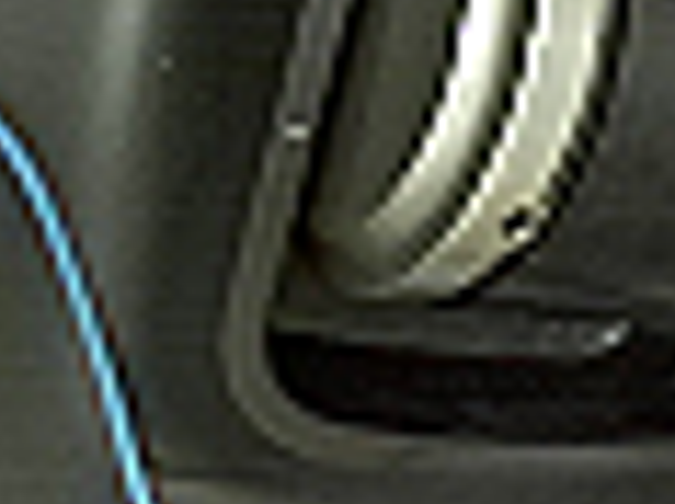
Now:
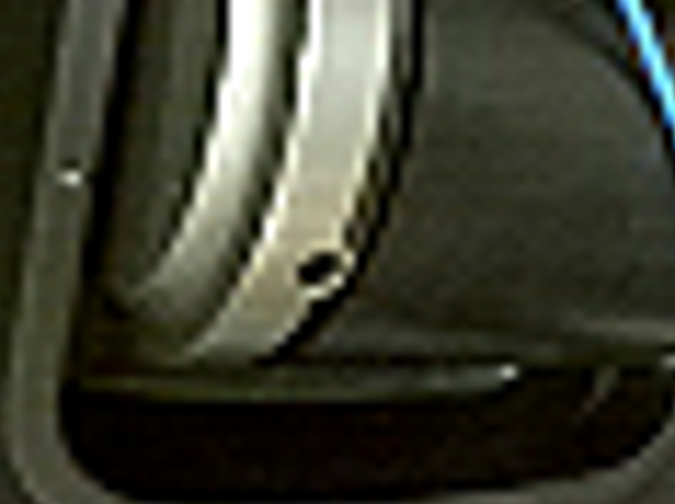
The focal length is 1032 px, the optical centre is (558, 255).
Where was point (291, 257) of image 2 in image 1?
[498, 208]
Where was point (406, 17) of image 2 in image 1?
[611, 12]
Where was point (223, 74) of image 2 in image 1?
[462, 49]
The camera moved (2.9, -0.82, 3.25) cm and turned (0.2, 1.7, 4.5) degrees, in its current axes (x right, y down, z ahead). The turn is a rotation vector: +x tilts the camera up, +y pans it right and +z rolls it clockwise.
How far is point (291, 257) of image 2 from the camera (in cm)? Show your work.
In image 1: (498, 208)
Lens distortion: small
With the camera's turn undone = (498, 208) rotated by (-0.2, -1.7, -4.5) degrees = (464, 218)
Parallax in x = 464 - 291 = 173 px
Pixels from centre = 464 - 558 = -94 px
Depth = (focal length · move right - pixels from centre · move ahead) / parallax = (1032 · 2.9 - (-94) · 3.25) / 173 = (2992.8 - (-305.5)) / 173 = 3298.3 / 173 = 19.1 cm
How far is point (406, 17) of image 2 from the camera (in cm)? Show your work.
In image 1: (611, 12)
Lens distortion: small
With the camera's turn undone = (611, 12) rotated by (-0.2, -1.7, -4.5) degrees = (561, 14)
Parallax in x = 561 - 406 = 155 px
Pixels from centre = 561 - 558 = 3 px
Depth = (focal length · move right - pixels from centre · move ahead) / parallax = (1032 · 2.9 - 3 · 3.25) / 155 = (2992.8 - 9.75) / 155 = 2983.05 / 155 = 19.2 cm
